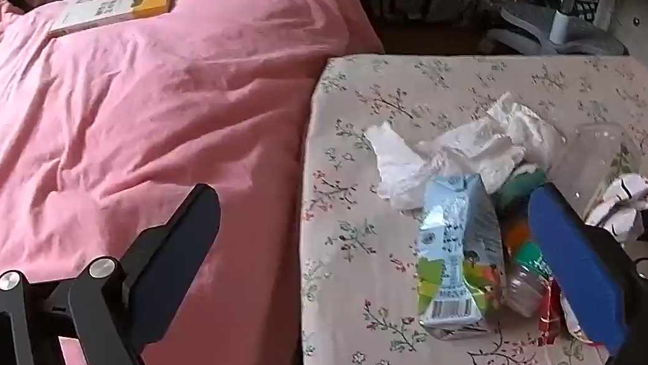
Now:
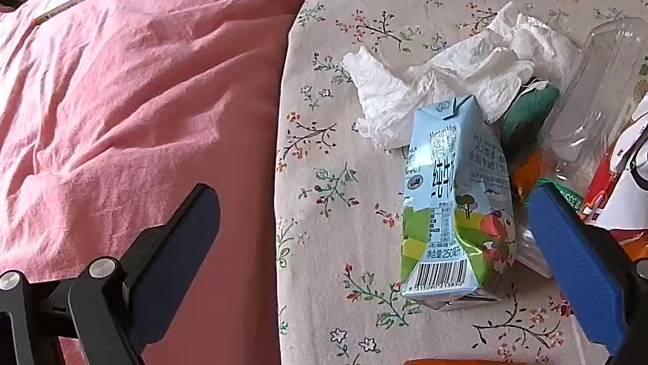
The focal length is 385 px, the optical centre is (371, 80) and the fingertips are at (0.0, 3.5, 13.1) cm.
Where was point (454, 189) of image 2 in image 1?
[462, 245]
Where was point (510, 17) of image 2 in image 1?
[507, 106]
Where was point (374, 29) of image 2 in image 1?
[389, 103]
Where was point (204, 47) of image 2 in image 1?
[239, 100]
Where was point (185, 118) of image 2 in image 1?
[221, 163]
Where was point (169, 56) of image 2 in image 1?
[206, 103]
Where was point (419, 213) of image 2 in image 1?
[432, 262]
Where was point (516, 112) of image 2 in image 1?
[510, 188]
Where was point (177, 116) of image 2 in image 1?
[213, 160]
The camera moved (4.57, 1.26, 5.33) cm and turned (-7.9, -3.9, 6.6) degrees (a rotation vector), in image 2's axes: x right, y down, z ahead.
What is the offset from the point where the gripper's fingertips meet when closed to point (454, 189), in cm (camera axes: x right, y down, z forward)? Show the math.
In image 1: (462, 245)
Lens distortion: too large to triangulate
Depth by eye ≈ 19.7 cm
Right of the camera ≈ 4.4 cm
Down from the camera ≈ 5.8 cm
From the fingertips = (right, down, depth) - fingertips = (4.4, 5.8, 19.7) - (0.0, 3.5, 13.1) = (4.4, 2.3, 6.6) cm
Between the fingers? no
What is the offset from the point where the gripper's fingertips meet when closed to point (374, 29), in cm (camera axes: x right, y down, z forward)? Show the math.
In image 1: (389, 103)
Lens distortion: small
Corrected for the turn = (389, 103) rotated by (7.9, 3.9, -6.6) degrees = (415, 46)
Parallax in x = 415 - 374 = 41 px
Pixels from centre = 415 - 371 = 44 px
Depth = (focal length · move right - pixels from centre · move ahead) / parallax = (385 · 4.57 - 44 · 5.33) / 41 = (1759.45 - 234.52) / 41 = 1524.93 / 41 = 37.2 cm
Right of the camera = (x - centre x) · depth / focal length = (374 - 371) · 37.2 / 385 = 0.3 cm
Down from the camera = (y - centre y) · depth / focal length = (29 - 80) · 37.2 / 385 = -4.9 cm
From the fingertips = (right, down, depth) - fingertips = (0.3, -4.9, 37.2) - (0.0, 3.5, 13.1) = (0.3, -8.4, 24.1) cm
Between the fingers? no
